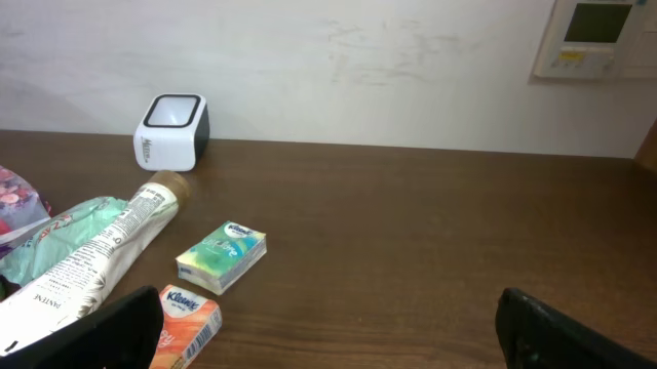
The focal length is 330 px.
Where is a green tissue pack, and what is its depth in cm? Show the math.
Pixel: (213, 264)
Edge pixels: (192, 282), (250, 228)
Apparent span = √((250 - 192)² + (282 - 228)²) = 79 px
Physical span ≈ 7.4 cm
Depth = focal length × physical span / apparent span = 330 × 7.4 / 79 = 30.9 cm
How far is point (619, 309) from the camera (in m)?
0.310
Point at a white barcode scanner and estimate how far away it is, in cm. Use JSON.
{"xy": [171, 134], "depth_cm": 48.8}
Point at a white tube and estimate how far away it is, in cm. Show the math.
Pixel: (67, 292)
Edge pixels: (77, 250), (110, 289)
Apparent span = √((110 - 77)² + (289 - 250)²) = 51 px
Physical span ≈ 4.5 cm
Depth = focal length × physical span / apparent span = 330 × 4.5 / 51 = 29.1 cm
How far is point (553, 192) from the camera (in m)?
0.503
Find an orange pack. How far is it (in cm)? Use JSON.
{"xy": [192, 313], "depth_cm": 26.3}
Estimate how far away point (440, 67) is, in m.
0.560
